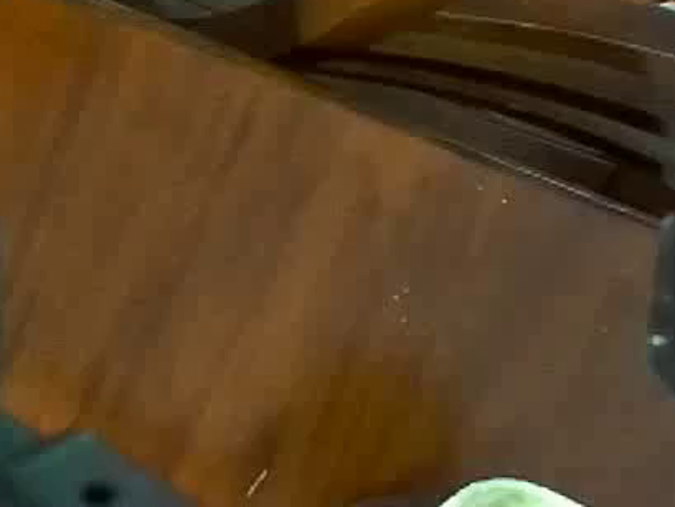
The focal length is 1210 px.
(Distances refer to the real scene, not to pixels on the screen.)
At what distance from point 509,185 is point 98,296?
204 mm

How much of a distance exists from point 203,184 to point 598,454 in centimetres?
24.8

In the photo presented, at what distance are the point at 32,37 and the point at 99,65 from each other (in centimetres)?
3.3

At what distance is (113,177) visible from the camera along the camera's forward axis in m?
0.545

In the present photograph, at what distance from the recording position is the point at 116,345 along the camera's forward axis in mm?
564

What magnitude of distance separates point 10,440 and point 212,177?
0.460 metres

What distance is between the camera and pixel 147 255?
55.9 centimetres

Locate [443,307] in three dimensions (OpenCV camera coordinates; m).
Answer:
(0.048, 0.025, 0.611)

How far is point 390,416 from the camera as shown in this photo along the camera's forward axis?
0.616m

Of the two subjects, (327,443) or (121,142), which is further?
(327,443)

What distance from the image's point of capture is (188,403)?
1.910 ft

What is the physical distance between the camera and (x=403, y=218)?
1.948ft

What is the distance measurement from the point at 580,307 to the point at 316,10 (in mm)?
203

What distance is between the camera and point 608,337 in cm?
64.3

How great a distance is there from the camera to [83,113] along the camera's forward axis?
534 millimetres

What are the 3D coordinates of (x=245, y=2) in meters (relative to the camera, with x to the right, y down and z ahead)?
(-0.106, -0.291, 1.394)

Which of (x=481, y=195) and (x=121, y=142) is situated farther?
(x=481, y=195)

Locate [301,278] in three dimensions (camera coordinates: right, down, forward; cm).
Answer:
(-1.8, 1.1, 58.5)

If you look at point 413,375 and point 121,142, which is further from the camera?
point 413,375

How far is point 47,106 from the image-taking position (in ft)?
1.734

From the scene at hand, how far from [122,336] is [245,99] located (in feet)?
0.407
